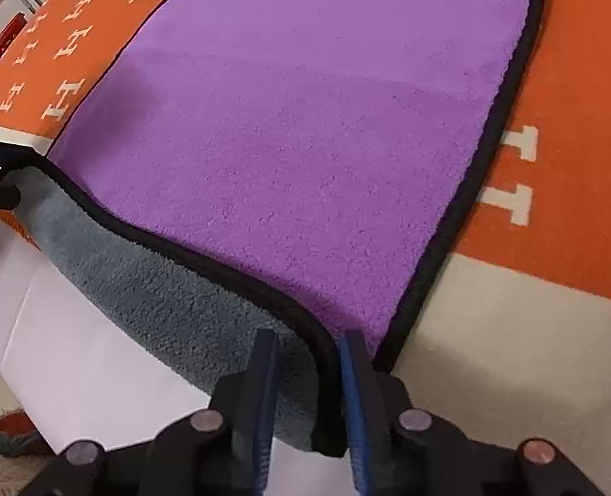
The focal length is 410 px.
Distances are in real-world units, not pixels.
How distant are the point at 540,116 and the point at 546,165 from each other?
0.082ft

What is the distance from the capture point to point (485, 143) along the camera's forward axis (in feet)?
0.488

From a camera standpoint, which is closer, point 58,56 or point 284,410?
point 284,410

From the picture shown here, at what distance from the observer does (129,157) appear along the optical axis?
22.8 cm

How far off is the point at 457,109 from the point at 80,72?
1.113ft

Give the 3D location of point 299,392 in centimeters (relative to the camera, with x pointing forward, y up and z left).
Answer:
(12.2, -4.5, 0.2)

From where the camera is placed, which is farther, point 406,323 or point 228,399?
point 406,323

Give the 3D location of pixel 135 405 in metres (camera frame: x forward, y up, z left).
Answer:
(0.171, -0.074, 0.079)

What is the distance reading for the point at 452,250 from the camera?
0.472 ft

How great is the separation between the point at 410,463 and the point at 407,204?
0.338ft

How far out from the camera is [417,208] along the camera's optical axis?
150 mm

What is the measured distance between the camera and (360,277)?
0.149 meters

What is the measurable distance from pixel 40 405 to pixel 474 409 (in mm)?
230

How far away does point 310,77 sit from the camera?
196 mm

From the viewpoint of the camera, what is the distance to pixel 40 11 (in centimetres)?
53.7

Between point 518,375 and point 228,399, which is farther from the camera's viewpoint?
point 518,375

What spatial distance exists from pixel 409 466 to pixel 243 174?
0.491 feet

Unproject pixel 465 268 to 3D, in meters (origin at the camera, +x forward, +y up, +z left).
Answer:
(0.140, -0.008, -0.057)

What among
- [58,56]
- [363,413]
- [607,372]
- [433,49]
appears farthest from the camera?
[58,56]

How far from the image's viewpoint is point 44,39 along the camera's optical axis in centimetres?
43.3

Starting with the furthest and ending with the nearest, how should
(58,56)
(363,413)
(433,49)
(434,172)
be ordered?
1. (58,56)
2. (433,49)
3. (434,172)
4. (363,413)

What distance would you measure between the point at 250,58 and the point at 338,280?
147 millimetres

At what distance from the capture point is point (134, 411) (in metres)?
0.170
